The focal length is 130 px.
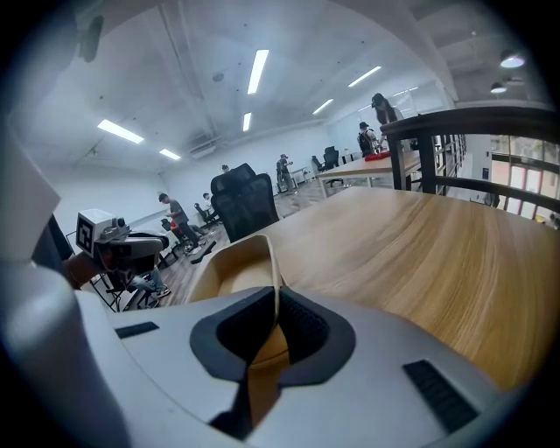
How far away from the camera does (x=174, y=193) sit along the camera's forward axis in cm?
446.8

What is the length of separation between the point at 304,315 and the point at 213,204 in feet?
3.582

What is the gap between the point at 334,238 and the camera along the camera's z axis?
31.9 centimetres

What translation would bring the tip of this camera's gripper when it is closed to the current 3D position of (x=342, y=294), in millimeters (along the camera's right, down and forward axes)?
(109, 62, 76)

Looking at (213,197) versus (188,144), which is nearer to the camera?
(213,197)

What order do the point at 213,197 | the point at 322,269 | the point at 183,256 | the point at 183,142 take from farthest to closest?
1. the point at 183,142
2. the point at 183,256
3. the point at 213,197
4. the point at 322,269

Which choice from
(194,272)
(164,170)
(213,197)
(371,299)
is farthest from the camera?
(164,170)

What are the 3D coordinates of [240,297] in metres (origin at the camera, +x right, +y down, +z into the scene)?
(-0.027, 0.054, 0.086)

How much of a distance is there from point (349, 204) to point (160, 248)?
1.847 feet

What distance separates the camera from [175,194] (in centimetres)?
448.6

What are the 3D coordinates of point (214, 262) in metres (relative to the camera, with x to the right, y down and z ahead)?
(-0.097, 0.062, 0.187)

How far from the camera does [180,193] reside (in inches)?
178.90

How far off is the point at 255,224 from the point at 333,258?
861 mm

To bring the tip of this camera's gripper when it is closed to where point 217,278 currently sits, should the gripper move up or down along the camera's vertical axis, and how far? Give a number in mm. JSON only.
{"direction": "down", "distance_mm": 32}

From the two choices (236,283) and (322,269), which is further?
(322,269)

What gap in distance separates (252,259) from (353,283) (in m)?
0.171

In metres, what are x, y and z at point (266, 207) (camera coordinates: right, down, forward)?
(-0.094, -0.111, 1.049)

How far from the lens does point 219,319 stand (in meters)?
0.060

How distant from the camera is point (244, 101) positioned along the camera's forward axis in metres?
3.179

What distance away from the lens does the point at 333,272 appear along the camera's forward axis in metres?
0.228

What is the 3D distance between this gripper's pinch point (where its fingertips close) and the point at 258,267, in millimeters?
78

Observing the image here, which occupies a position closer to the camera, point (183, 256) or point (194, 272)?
point (194, 272)

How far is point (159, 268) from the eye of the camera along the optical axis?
2.882 m

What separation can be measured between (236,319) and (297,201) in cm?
391.1

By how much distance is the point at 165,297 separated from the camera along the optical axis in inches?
65.10

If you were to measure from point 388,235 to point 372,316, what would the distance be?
0.261m

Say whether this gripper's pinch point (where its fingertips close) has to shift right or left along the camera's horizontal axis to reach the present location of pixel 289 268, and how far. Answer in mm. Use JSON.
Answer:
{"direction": "right", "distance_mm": 31}
